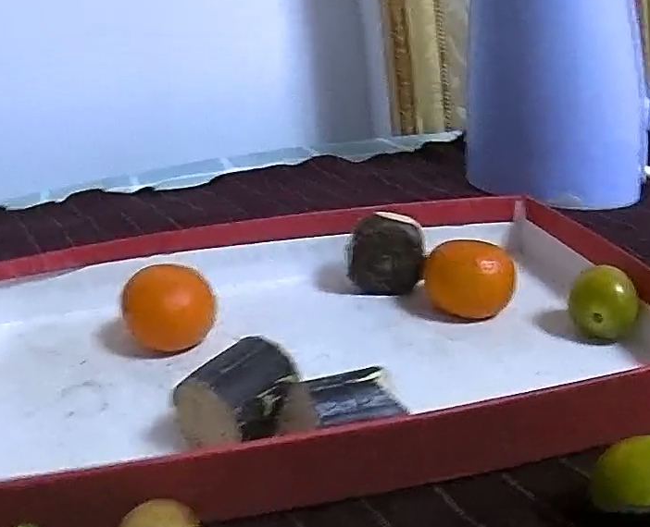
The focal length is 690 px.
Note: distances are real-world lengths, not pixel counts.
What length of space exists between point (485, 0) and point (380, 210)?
0.772ft

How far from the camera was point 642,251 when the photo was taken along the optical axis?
0.407m

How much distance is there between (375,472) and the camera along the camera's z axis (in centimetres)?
20.1

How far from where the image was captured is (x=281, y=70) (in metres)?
0.910

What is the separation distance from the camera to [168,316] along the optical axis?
0.291m

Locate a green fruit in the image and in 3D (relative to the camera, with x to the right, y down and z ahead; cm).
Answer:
[604,303], at (12.5, 1.3, 29.2)

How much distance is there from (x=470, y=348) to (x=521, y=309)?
0.053 meters

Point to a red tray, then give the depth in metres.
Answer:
(313,460), 0.191 metres

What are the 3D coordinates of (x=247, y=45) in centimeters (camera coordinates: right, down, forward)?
(-9.0, -29.1, 88.8)

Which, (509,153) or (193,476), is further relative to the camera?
(509,153)

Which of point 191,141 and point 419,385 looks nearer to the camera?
point 419,385

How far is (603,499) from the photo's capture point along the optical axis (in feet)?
0.591

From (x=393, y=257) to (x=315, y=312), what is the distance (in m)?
0.047

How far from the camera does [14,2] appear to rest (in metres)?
0.798

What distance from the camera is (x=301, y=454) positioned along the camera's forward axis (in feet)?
0.619

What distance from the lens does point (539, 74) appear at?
1.604 ft

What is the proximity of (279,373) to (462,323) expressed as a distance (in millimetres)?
123

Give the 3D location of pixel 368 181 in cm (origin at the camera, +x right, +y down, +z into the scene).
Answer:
(3.6, -6.7, 56.1)

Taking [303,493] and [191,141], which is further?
[191,141]
